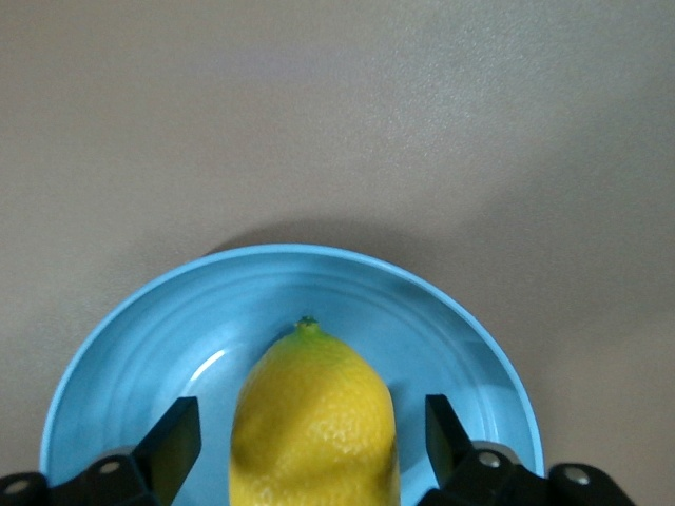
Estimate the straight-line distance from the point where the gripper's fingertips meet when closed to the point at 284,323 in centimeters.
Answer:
3.4

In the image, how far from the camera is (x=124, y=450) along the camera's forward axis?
5.08 inches

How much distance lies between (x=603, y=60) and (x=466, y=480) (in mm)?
165

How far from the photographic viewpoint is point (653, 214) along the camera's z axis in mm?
169

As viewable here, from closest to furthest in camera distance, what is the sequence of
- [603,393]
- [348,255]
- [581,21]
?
[348,255] < [581,21] < [603,393]

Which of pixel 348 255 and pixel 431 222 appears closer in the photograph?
pixel 348 255

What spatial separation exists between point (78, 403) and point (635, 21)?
26.7cm

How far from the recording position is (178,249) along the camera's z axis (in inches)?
6.91

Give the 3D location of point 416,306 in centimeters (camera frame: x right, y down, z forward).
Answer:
(2.9, 2.0, 15.8)

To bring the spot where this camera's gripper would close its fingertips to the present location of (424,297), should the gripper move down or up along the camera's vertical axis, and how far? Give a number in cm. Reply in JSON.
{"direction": "up", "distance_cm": 4.4}

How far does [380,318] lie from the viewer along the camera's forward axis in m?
0.164

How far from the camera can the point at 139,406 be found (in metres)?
0.172

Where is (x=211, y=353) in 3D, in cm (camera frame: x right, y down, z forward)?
(-5.4, 4.2, 17.1)

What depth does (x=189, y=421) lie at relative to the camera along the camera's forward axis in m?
0.140

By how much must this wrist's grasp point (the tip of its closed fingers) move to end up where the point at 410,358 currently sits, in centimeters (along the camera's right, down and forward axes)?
(4.0, -1.7, 0.4)

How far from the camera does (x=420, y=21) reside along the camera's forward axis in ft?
0.530

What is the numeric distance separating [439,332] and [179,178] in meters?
0.124

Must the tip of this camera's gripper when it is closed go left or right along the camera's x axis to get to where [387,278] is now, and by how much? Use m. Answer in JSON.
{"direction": "right", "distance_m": 0.029}

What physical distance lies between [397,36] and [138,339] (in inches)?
6.33

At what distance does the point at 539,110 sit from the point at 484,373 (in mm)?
109

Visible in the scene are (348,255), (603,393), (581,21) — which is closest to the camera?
(348,255)

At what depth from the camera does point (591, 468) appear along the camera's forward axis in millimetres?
98

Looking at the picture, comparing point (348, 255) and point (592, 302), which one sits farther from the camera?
point (592, 302)

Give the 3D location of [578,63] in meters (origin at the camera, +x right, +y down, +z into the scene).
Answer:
(0.096, -0.077, 0.162)

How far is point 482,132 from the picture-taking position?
167 millimetres

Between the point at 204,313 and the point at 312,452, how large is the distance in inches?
2.91
